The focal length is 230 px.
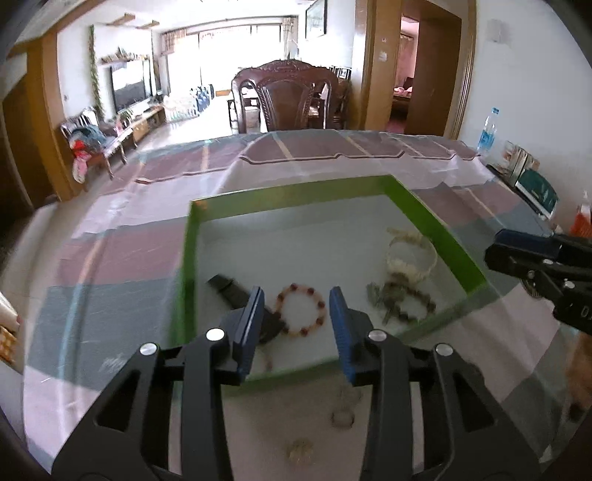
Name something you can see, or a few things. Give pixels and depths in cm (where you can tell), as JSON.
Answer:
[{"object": "water bottle", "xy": [487, 130]}, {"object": "small ring", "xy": [342, 418]}, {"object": "red bead bracelet", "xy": [302, 309]}, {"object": "cream bracelet", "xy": [411, 259]}, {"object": "dark wooden chair", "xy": [285, 96], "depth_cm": 83.4}]

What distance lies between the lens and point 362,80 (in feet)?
5.873

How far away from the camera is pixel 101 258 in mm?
266

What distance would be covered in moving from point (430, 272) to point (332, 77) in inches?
36.03

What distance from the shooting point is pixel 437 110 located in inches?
87.21

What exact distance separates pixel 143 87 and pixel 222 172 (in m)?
5.023

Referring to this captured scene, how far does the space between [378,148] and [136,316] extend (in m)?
0.647

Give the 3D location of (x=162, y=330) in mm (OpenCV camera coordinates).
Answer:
(-145, 104, 200)

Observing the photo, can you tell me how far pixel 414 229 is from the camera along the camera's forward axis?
0.273 m

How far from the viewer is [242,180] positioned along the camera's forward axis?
16.53 inches

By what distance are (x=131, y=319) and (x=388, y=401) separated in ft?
0.909

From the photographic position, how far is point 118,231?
0.313 meters

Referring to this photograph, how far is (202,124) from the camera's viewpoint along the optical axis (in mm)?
3311

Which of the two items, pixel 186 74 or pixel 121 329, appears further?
pixel 186 74

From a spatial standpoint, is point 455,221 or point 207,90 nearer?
point 455,221

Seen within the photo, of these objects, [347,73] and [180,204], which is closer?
[180,204]

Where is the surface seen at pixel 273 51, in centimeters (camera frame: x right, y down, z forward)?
(-52.1, -426.3, 401.7)

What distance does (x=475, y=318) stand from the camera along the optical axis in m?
0.208
